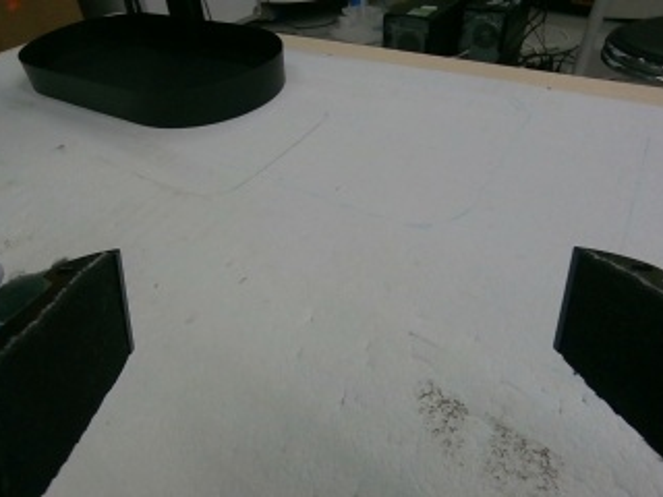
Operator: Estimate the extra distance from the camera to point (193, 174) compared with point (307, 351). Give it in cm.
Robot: ~10.5 centimeters.
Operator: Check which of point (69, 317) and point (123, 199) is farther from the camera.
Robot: Point (123, 199).
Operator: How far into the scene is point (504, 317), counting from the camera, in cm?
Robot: ~19.9 centimeters.
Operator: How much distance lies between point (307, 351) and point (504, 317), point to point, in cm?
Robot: ~8.5 centimeters.
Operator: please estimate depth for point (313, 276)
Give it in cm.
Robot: ~22.0 centimeters.
